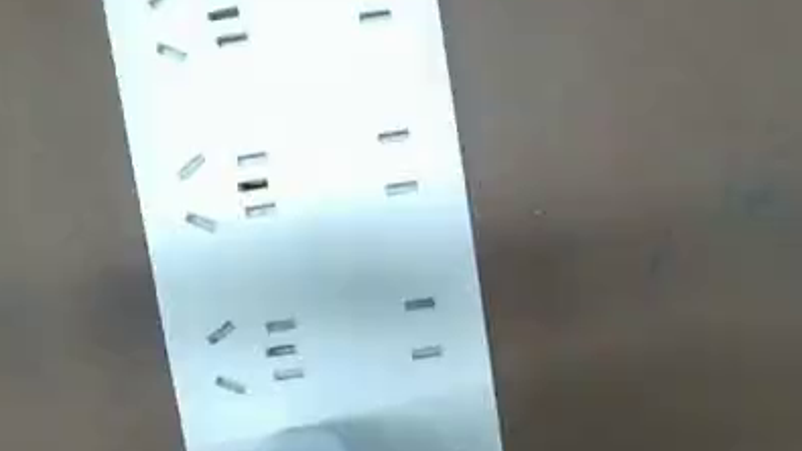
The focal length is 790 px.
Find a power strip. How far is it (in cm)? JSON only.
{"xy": [293, 159], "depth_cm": 19.4}
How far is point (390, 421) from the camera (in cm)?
19.9
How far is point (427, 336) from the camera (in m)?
0.20
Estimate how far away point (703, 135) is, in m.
0.22
